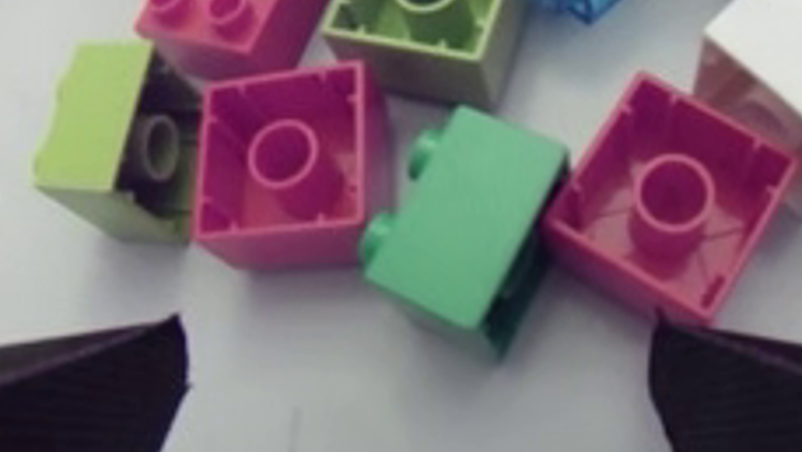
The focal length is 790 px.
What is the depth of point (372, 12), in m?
0.158
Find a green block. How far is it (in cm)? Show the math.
Location: (467, 229)
Opposite edges: (424, 316), (520, 129)
Apparent size = √((520 − 424)² + (316 − 129)²) = 210 px
Actual size ≈ 3.2 cm
Depth = focal length × actual size / apparent size = 790 × 3.2 / 210 = 12.0 cm
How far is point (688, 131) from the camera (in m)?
0.128
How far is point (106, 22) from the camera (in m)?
0.193
